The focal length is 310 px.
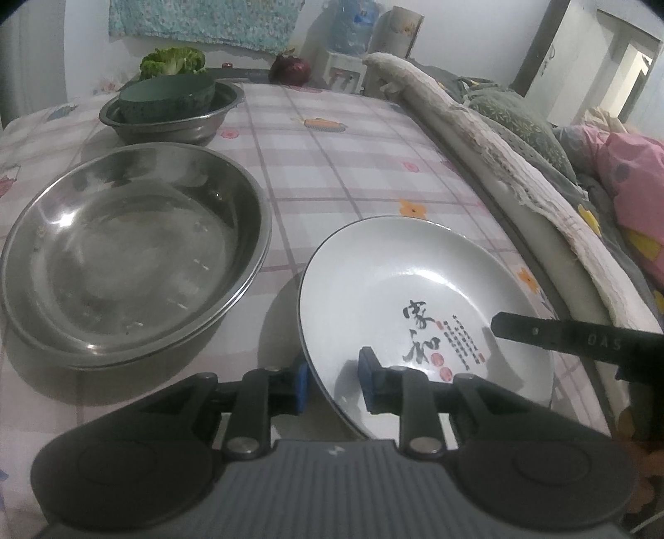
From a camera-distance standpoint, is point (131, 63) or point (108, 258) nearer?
point (108, 258)

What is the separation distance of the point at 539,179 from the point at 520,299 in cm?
28.9

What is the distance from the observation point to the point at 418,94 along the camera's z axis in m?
0.546

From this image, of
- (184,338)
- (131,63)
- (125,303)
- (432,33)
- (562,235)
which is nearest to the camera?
(184,338)

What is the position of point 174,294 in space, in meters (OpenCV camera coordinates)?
(-0.100, 0.008, 0.175)

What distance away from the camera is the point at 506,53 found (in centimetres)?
172.0

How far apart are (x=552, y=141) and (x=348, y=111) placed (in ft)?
1.432

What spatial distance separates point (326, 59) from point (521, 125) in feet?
5.128

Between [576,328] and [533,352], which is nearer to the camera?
[576,328]

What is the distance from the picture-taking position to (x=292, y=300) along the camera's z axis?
198 mm

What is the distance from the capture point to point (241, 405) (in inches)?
3.05

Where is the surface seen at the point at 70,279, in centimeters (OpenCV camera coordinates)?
(-18.4, -0.2, 15.8)

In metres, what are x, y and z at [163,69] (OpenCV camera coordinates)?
(-0.365, -0.456, 0.470)

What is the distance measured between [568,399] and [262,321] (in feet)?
0.865

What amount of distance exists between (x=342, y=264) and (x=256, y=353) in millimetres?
75

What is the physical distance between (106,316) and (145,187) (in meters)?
0.113

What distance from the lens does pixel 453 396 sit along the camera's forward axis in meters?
0.089

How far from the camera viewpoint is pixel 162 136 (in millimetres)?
244

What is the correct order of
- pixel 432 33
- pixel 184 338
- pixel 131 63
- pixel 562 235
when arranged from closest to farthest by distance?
pixel 184 338 < pixel 562 235 < pixel 131 63 < pixel 432 33

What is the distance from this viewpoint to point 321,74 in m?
1.649

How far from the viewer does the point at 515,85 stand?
6.341ft

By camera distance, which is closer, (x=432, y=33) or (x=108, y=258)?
(x=108, y=258)

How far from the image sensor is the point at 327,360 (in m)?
0.154
